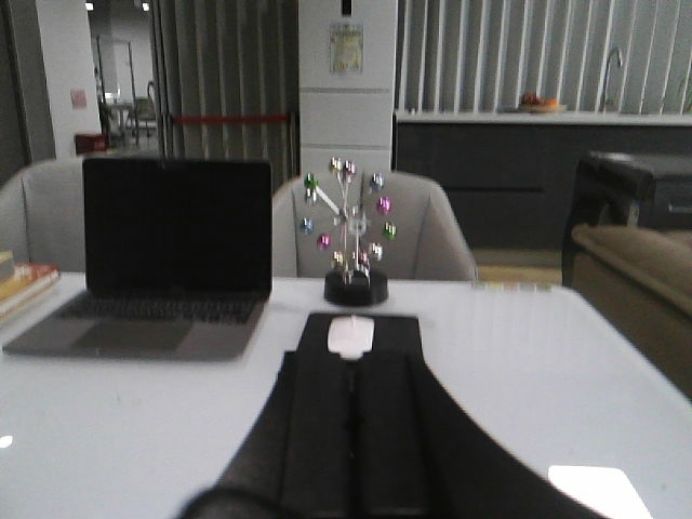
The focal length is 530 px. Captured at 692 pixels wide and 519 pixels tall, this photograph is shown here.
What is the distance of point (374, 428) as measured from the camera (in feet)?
0.306

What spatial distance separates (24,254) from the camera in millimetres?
1186

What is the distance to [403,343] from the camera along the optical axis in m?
0.709

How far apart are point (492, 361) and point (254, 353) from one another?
0.984 feet

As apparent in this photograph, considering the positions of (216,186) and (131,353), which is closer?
(131,353)

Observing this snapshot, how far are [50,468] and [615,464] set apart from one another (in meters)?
0.503

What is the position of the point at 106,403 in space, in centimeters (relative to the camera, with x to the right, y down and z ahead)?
(-25.0, 16.6, 56.9)

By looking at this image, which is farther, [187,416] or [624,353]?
[624,353]

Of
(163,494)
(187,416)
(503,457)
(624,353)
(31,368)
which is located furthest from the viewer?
(624,353)

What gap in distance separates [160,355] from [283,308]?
0.702 ft

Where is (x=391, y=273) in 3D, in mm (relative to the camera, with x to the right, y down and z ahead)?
(100, 52, 1072)

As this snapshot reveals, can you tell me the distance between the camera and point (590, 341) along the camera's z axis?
0.724 meters

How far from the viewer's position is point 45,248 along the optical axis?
121.4 centimetres

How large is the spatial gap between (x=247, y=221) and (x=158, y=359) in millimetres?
266

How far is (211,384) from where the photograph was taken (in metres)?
0.608

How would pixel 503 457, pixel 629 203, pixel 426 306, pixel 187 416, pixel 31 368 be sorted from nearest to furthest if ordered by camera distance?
pixel 503 457 → pixel 187 416 → pixel 31 368 → pixel 426 306 → pixel 629 203

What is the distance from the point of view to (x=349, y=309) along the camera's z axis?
82.4 cm

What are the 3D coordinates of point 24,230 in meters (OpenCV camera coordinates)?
(-0.706, -0.036, 1.192)

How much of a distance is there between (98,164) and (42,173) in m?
0.489

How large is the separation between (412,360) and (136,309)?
0.746 m

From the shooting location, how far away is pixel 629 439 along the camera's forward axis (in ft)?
1.700

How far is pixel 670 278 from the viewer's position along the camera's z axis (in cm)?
125.8

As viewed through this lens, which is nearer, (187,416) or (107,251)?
(187,416)
